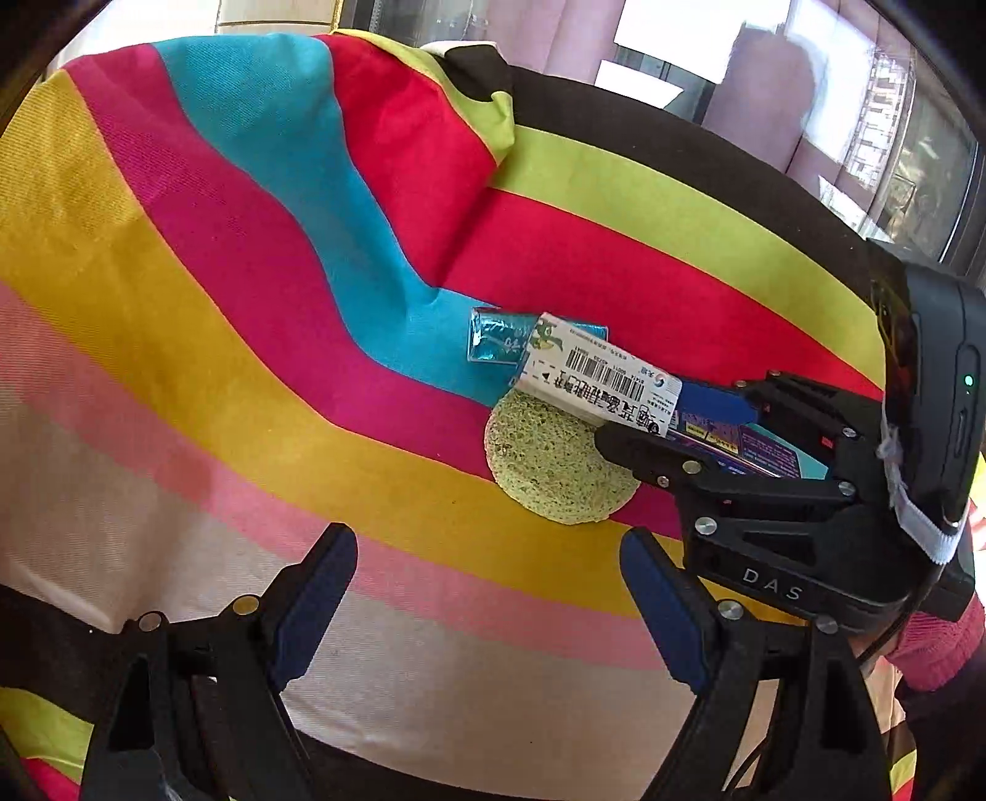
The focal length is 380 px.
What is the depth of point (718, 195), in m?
0.143
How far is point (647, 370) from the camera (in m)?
0.157
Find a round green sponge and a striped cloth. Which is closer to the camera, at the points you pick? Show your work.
Round green sponge: pixel (542, 457), depth ≈ 16.2 cm
Striped cloth: pixel (251, 240), depth ≈ 9.1 cm
Depths: 9.1 < 16.2
Answer: striped cloth
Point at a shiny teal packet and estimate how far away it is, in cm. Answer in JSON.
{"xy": [498, 334], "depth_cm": 18.4}
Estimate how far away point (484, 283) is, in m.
0.204
